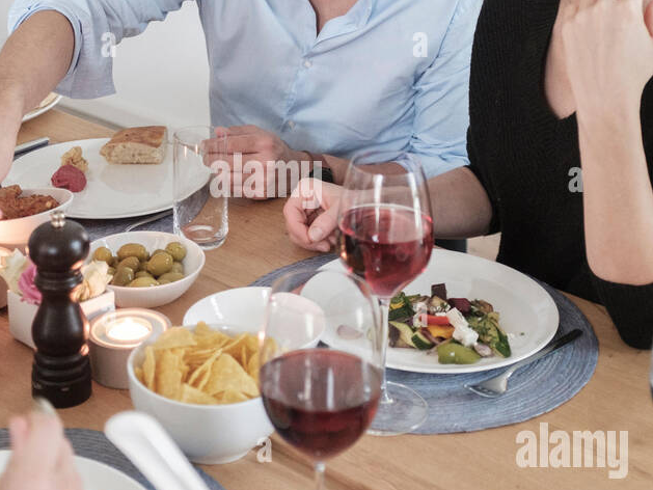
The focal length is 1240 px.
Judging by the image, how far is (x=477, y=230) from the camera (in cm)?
181

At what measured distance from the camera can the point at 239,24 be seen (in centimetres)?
221

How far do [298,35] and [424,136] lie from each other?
290 mm

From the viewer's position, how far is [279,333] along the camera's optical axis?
0.92 meters

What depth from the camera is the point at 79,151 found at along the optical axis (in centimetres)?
180

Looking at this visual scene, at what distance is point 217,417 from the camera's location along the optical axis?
3.53 ft

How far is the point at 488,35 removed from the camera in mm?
1846

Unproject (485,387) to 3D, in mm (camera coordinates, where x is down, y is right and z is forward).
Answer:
(143, 159, 1258)

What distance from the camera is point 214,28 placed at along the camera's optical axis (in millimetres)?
2254

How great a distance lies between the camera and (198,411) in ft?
3.52

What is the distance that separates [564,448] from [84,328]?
1.55ft

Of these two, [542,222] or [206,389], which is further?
[542,222]

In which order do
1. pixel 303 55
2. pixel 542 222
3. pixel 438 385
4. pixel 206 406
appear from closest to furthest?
pixel 206 406
pixel 438 385
pixel 542 222
pixel 303 55

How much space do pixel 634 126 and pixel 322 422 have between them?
2.10 feet

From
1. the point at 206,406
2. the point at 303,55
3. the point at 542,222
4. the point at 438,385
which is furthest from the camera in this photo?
the point at 303,55

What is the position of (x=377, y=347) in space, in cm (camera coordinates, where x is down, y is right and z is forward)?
(8, 4, 93)

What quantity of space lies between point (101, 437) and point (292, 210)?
49 cm

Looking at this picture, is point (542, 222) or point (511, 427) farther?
point (542, 222)

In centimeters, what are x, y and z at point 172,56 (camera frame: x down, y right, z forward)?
(-58, -47, 376)

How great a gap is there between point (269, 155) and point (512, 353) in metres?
0.61

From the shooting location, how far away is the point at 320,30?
219 cm

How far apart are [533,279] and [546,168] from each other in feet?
0.91
